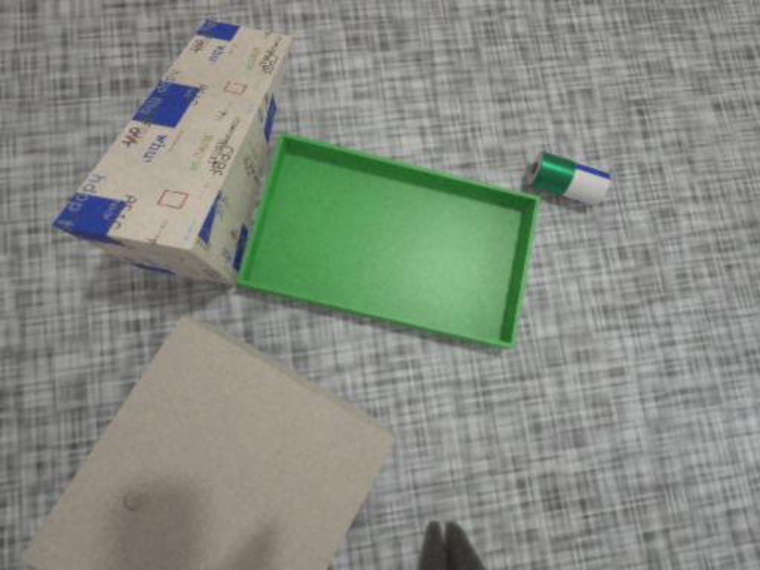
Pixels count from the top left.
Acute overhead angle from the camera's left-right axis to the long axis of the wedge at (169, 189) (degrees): 81
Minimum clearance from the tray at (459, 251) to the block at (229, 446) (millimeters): 30
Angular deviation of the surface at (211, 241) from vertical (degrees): 0
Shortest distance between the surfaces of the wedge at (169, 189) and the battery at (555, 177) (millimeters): 192
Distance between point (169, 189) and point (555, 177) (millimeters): 249
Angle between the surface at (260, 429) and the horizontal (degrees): 0
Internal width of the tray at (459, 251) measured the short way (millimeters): 102
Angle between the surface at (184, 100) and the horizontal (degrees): 27
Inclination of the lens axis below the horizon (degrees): 79
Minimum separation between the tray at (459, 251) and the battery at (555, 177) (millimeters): 11
